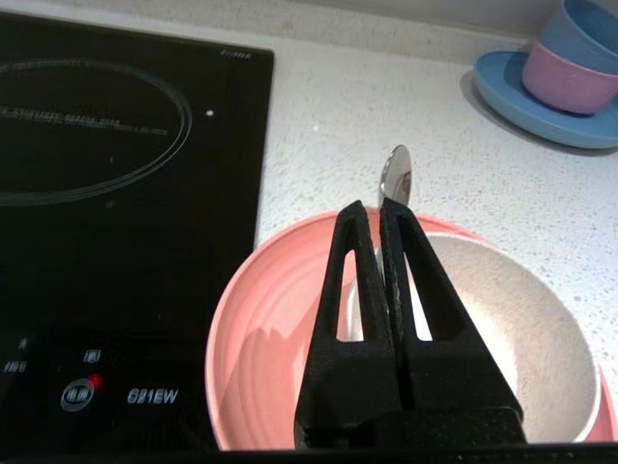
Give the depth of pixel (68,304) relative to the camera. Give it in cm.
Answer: 22.2cm
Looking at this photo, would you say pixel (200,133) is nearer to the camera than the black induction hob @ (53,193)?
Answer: no
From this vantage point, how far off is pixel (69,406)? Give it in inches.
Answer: 7.3in
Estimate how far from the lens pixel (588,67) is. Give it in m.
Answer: 0.423m
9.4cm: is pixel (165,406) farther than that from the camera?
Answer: yes
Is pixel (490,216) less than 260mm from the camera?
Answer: no
